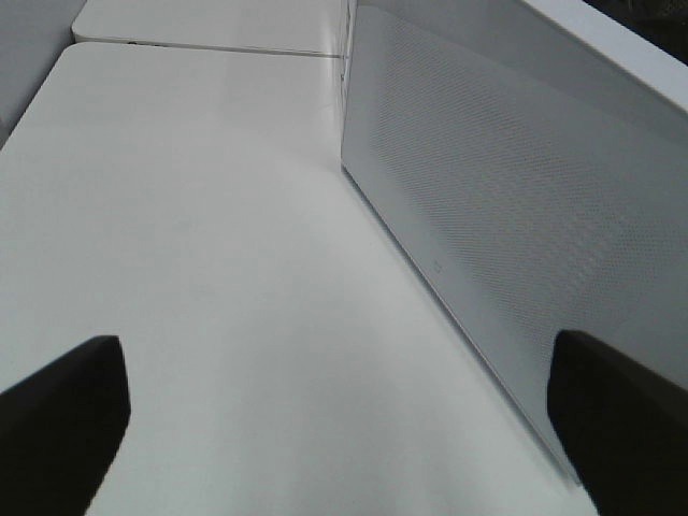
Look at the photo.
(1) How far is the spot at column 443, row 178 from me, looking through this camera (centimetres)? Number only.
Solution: 37.3
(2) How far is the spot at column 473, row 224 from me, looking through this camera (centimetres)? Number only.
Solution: 35.7
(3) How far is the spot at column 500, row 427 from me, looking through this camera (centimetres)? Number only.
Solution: 35.8
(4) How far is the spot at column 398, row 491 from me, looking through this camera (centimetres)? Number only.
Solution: 32.7
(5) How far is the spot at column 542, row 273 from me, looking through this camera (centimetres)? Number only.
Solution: 30.9
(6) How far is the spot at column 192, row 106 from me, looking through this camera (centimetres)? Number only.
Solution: 58.8
